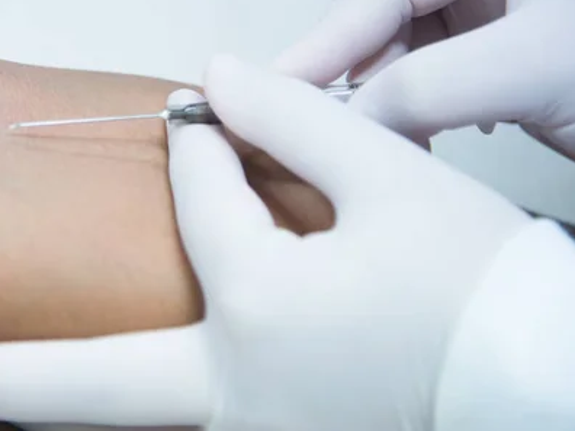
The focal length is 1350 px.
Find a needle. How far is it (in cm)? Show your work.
Location: (164, 115)
Opposite edges: (9, 126), (214, 112)
Size in pixels = √((214 - 9)² + (126 - 112)²) = 205 px
True size ≈ 4.6 cm
Distance from the camera = focal length × true size / size in pixels = 1350 × 4.6 / 205 = 30.3 cm
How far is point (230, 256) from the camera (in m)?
0.268
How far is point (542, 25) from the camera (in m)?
0.300
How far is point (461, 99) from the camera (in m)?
0.296
